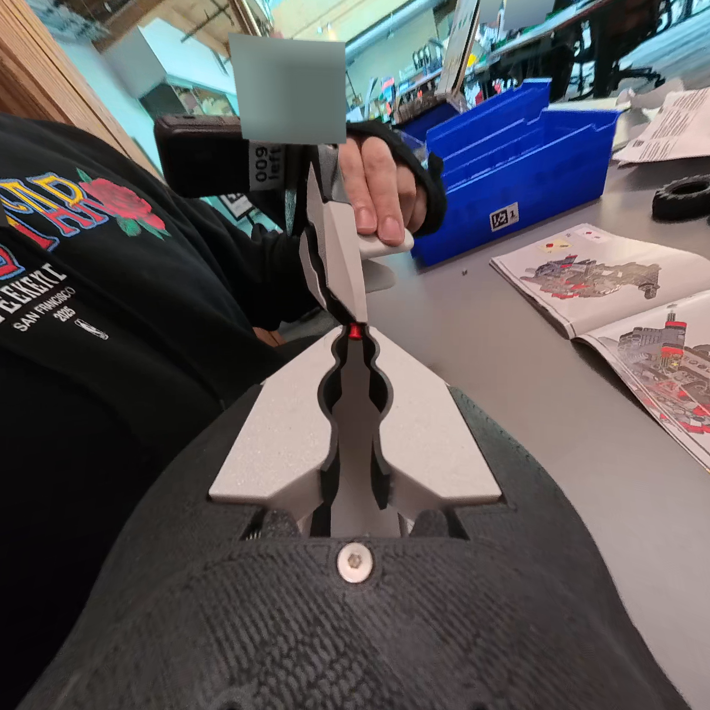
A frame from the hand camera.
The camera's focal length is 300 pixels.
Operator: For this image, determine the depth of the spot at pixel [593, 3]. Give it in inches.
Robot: That's 83.8 in.
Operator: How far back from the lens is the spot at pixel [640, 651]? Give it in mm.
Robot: 44 mm, roughly.
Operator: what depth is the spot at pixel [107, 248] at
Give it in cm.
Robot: 23.5 cm.
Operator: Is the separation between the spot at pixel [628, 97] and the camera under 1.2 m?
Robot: Yep
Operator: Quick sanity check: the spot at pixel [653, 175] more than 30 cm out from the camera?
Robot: Yep
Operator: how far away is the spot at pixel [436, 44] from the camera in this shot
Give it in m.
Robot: It's 4.338 m away.
